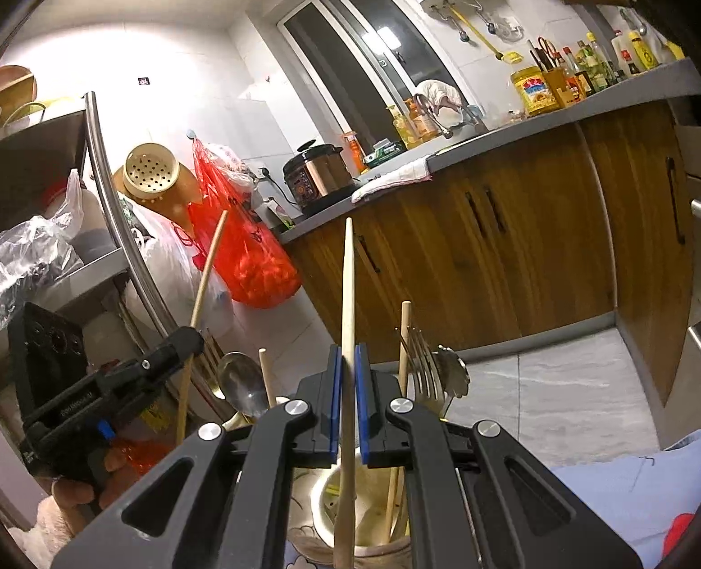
What's the spatial distance between the spot at (292, 291) and the spot at (437, 69) in cm? about 140.1 cm
What's the spatial distance between the spot at (191, 352) and the spot at (376, 436) in cm? about 13.5 cm
What's the spatial distance between the spot at (294, 365) and the spot at (258, 347) in cm? about 18.5 cm
depth of the spot at (294, 365)
[cm] about 105.4 cm
i need the depth for the spot at (191, 352)
[cm] about 15.0 cm
How far away from the viewer does the spot at (376, 436) sit in cm? about 6.9 cm
Depth of the spot at (383, 300) from the viewer in cm? about 105.7 cm
Which one is less deep in the scene, the spot at (258, 347) or the spot at (437, 69)? the spot at (258, 347)
